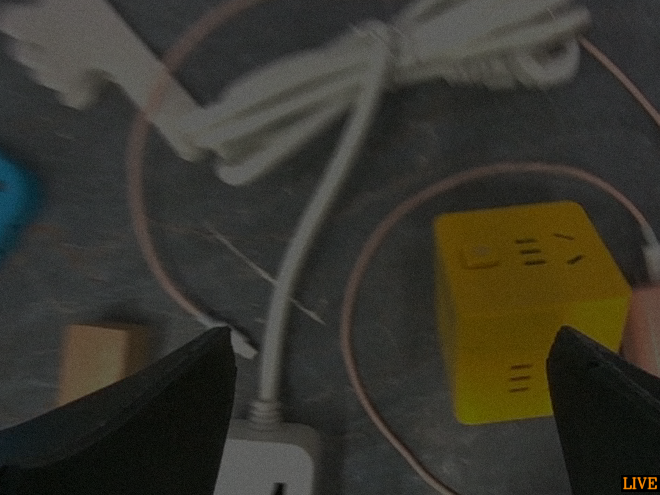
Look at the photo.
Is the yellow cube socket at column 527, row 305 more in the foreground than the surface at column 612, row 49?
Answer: Yes
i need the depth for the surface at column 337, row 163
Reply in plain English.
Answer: Close to 24.4cm.
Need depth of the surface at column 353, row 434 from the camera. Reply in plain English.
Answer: 26.7cm from the camera.
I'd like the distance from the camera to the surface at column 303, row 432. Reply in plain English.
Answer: The surface at column 303, row 432 sits about 25.9cm away.
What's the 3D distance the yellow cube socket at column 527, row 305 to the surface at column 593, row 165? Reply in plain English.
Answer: My estimate is 11.1cm.
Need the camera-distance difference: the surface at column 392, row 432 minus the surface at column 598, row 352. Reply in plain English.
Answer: It's 15.0cm deeper.
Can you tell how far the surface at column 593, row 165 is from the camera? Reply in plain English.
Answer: 26.5cm or so.
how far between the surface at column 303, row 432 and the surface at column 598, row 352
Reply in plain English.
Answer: About 16.9cm, straight-line.
